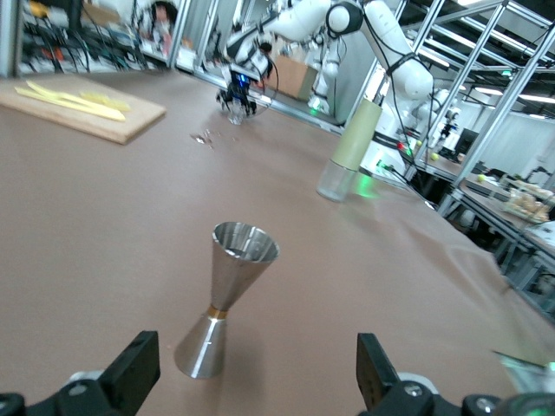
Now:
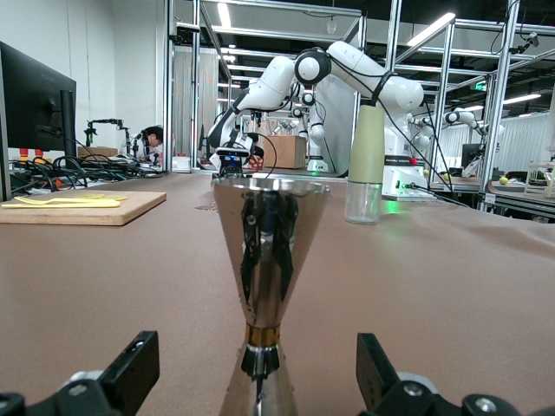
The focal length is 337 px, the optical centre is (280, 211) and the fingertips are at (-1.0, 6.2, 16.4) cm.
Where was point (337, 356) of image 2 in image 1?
[263, 319]
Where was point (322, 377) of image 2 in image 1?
[248, 331]
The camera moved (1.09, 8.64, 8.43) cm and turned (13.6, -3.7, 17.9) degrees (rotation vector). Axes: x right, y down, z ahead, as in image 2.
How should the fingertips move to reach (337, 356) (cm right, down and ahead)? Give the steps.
Same point in image 1: (263, 319)
Lens distortion: small
Corrected for the turn = (263, 319) rotated by (-13.6, 3.7, -17.9) degrees = (335, 412)
Parallax in y = 412 - 356 = 56 px
Pixels from centre = 412 - 211 = 201 px
Depth = (focal length × move down - pixels from centre × move ahead) / parallax = (337 × 8.64 - 201 × 8.43) / 56 = (2911.68 - 1694.43) / 56 = 1217.25 / 56 = 21.7 cm
Right of the camera = (x - centre x) × depth / focal length = (337 - 280) × 21.7 / 337 = 3.7 cm
Down from the camera = (y - centre y) × depth / focal length = (356 - 211) × 21.7 / 337 = 9.3 cm
Offset = (right, down, depth) - fingertips = (3.7, 9.3, 21.7) - (-1.0, 6.2, 16.4) = (4.7, 3.1, 5.3) cm
Between the fingers? no
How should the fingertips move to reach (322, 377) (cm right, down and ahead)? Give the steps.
Same point in image 1: (248, 331)
Lens distortion: small
Corrected for the turn = (248, 331) rotated by (-13.6, 3.7, -17.9) degrees = (324, 431)
Parallax in y = 431 - 377 = 54 px
Pixels from centre = 431 - 211 = 220 px
Depth = (focal length × move down - pixels from centre × move ahead) / parallax = (337 × 8.64 - 220 × 8.43) / 54 = (2911.68 - 1854.6) / 54 = 1057.08 / 54 = 19.6 cm
Right of the camera = (x - centre x) × depth / focal length = (322 - 280) × 19.6 / 337 = 2.4 cm
Down from the camera = (y - centre y) × depth / focal length = (377 - 211) × 19.6 / 337 = 9.7 cm
Offset = (right, down, depth) - fingertips = (2.4, 9.7, 19.6) - (-1.0, 6.2, 16.4) = (3.4, 3.5, 3.2) cm
Between the fingers? no
